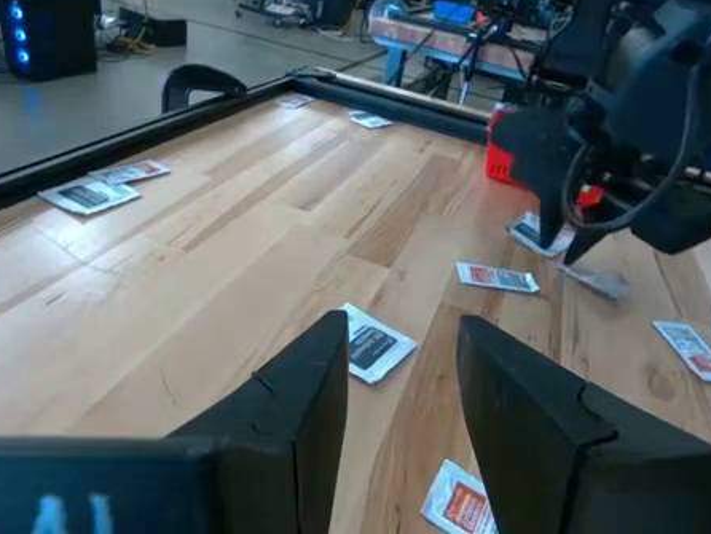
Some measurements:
To put the thin white packet seen at (x=678, y=333) on the opposite side of the red-printed packet seen at (x=455, y=509) in the camera's view, should it be moved right or left? left
Which side, right or left, should the arm veer to avoid clipping the thin white packet seen at (x=678, y=333)? left
Were the two exactly the same model, which would appear bigger in this gripper's view, the red-printed packet seen at (x=455, y=509) or the thin white packet seen at (x=678, y=333)? the red-printed packet
